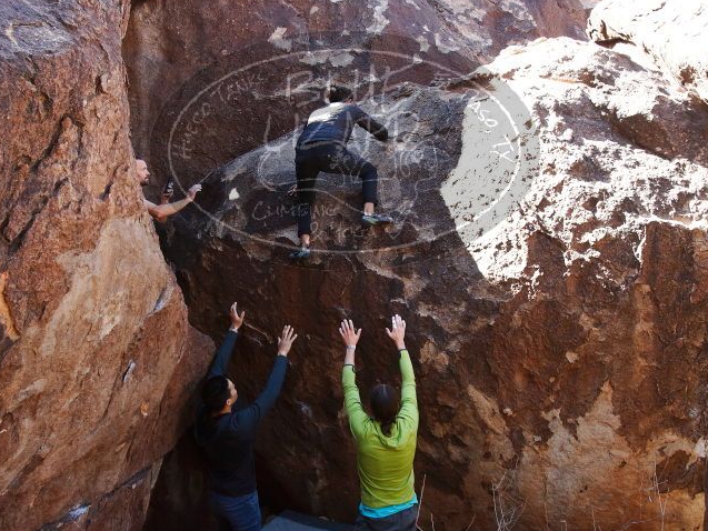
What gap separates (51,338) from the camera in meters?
2.68

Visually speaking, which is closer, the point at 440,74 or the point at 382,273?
the point at 382,273

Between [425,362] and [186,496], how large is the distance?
1.68 meters

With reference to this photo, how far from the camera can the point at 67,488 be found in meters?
3.10

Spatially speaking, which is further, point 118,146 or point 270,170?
point 270,170

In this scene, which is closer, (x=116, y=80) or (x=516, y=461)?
(x=116, y=80)

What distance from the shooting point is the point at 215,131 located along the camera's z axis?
5310 mm

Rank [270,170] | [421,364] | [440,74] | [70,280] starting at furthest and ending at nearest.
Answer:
[440,74] → [270,170] → [421,364] → [70,280]

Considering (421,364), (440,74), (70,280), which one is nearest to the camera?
(70,280)

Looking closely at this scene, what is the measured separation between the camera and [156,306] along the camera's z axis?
127 inches

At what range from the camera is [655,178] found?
351cm

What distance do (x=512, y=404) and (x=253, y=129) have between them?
275 centimetres

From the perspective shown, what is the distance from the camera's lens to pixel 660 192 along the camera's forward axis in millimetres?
3448

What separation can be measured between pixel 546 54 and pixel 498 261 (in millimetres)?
1372

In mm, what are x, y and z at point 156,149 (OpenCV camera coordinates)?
(-1334, -783, 5340)

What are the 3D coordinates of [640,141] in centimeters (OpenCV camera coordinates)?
(135, -58, 376)

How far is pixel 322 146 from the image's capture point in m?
3.83

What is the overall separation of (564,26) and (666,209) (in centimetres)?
470

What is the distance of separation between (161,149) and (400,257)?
7.81 feet

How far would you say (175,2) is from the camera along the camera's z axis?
555cm

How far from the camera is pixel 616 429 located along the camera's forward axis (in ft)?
11.3

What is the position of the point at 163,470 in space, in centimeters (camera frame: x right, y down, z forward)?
(-103, 112, 430)

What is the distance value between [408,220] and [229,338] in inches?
39.0
